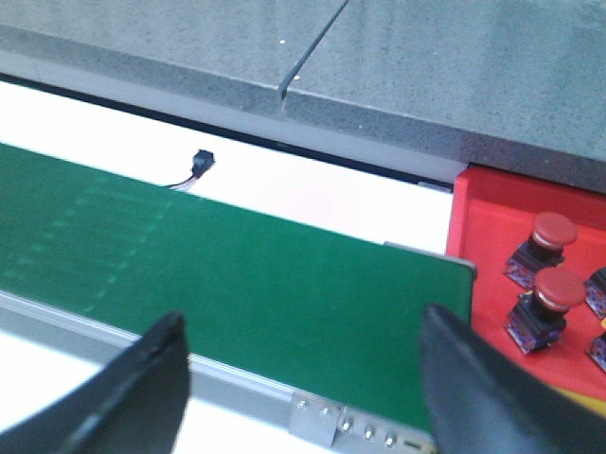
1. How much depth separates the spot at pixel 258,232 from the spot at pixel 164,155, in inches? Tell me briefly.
Roughly 7.1 inches.
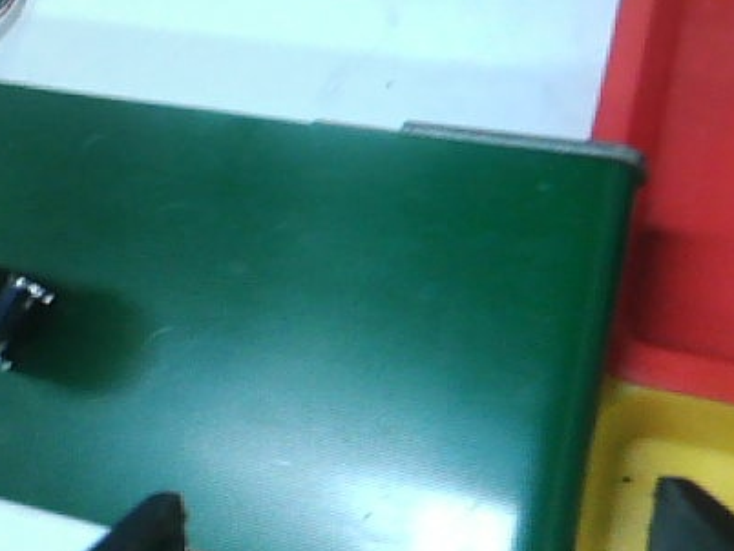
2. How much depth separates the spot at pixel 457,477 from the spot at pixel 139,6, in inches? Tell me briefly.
Roughly 7.2 inches.
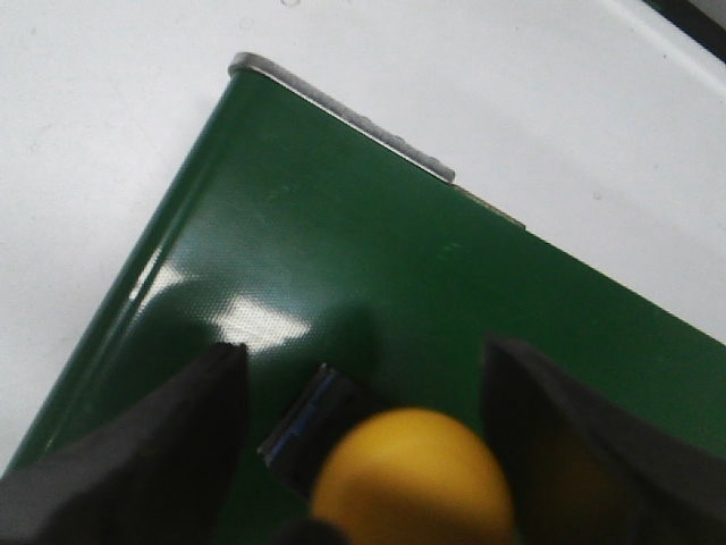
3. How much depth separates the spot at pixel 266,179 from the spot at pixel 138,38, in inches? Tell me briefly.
Roughly 2.4 inches.
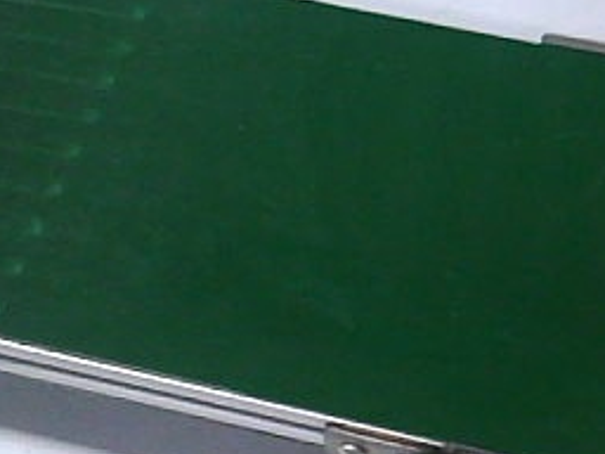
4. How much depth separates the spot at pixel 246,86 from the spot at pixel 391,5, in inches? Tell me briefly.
Roughly 4.4 inches.
